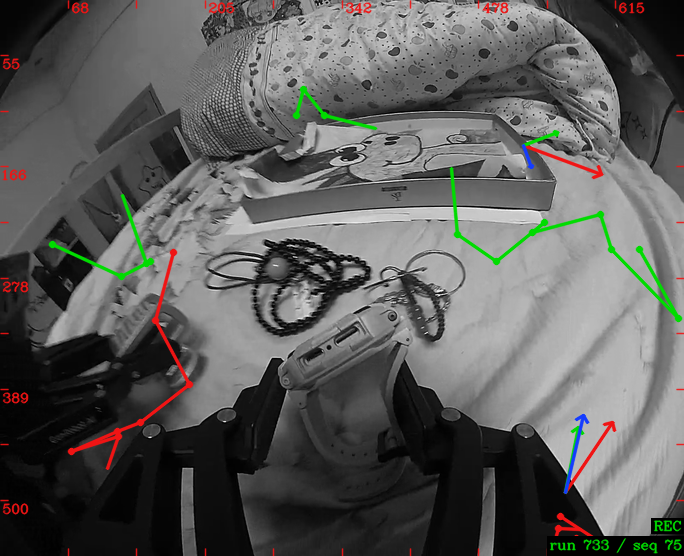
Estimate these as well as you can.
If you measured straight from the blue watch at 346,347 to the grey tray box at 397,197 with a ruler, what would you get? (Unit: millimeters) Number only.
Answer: 186
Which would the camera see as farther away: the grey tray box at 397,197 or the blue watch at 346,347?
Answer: grey tray box
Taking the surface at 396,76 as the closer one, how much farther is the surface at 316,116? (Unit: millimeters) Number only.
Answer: 120
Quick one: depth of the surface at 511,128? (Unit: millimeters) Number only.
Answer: 251
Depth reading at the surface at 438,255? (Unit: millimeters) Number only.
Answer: 193
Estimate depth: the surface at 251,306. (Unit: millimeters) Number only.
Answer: 213
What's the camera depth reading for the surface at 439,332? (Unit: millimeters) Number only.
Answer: 151
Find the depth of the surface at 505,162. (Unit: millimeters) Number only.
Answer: 167
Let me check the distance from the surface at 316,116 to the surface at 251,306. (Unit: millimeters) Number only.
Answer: 397
